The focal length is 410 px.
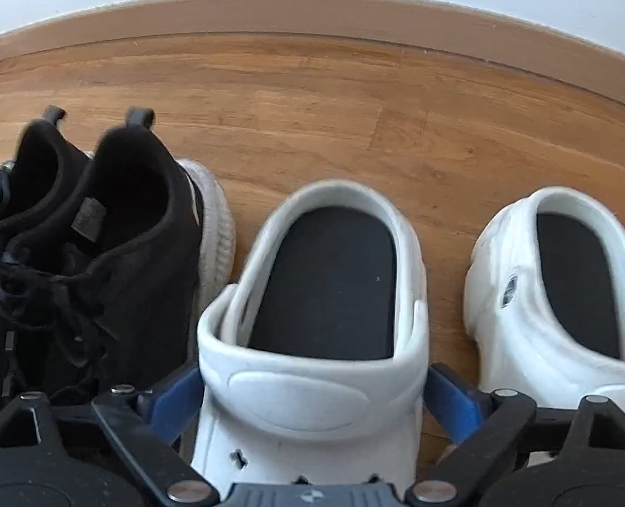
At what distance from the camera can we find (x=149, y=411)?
9.0 cm

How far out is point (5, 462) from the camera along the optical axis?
0.050 meters

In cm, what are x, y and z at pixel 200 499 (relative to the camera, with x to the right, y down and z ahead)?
(-1.7, 3.7, 5.2)

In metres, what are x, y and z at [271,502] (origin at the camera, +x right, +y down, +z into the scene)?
(-0.006, 0.037, 0.052)

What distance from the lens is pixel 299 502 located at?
0.172ft

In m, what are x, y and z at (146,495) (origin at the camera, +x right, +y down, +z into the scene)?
(-0.027, 0.039, 0.055)

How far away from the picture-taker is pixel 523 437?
75 millimetres

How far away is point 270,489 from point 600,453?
6.1 cm

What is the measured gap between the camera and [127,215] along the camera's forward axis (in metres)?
0.240

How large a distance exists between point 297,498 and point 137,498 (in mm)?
25

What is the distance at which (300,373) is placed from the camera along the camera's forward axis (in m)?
0.106

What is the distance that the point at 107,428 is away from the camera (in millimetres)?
70

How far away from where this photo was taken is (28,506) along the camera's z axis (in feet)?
0.135

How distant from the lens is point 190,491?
5.4 cm
